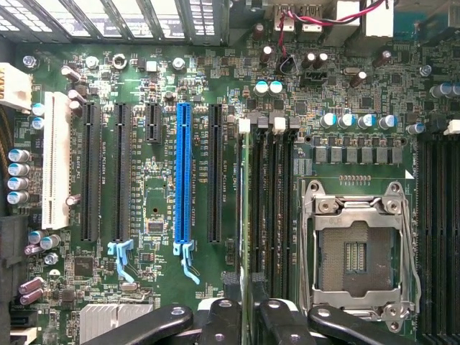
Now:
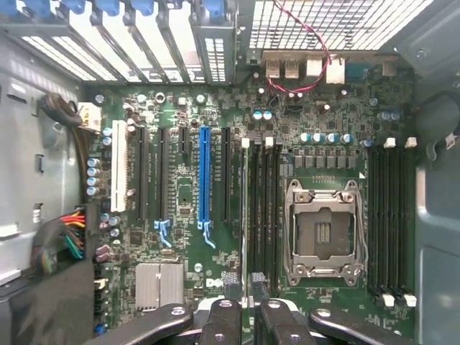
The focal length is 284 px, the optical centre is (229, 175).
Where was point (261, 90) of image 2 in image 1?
[267, 50]
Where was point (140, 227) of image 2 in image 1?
[90, 251]
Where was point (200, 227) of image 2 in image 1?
[176, 252]
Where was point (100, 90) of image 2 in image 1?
[32, 50]
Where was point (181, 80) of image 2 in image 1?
[150, 35]
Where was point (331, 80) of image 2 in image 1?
[373, 31]
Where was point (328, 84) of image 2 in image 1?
[368, 39]
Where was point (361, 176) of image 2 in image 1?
[407, 176]
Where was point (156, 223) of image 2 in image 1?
[110, 246]
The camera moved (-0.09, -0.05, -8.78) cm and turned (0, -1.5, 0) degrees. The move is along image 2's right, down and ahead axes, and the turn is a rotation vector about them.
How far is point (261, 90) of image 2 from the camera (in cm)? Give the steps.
In image 1: (267, 50)
Lens distortion: small
Corrected for the turn = (267, 50) rotated by (0, 1.5, 0) degrees = (275, 50)
Parallax in y = 50 - 90 = -40 px
Pixels from centre = 50 - 175 = -125 px
Depth = (focal length * move down - pixels from centre * move ahead) / parallax = (284 * (-0.05) - (-125) * (-8.78)) / (-40) = (-14.2 - 1097.5) / (-40) = -1111.7 / (-40) = 27.8 cm
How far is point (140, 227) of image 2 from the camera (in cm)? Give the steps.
In image 1: (90, 251)
Lens distortion: small
Corrected for the turn = (90, 251) rotated by (0, 1.5, 0) degrees = (99, 250)
Parallax in x = 99 - 140 = -41 px
Pixels from centre = 99 - 229 = -130 px
Depth = (focal length * move right - pixels from centre * move ahead) / parallax = (284 * (-0.09) - (-130) * (-8.78)) / (-41) = (-25.56 - 1141.4) / (-41) = -1166.96 / (-41) = 28.5 cm
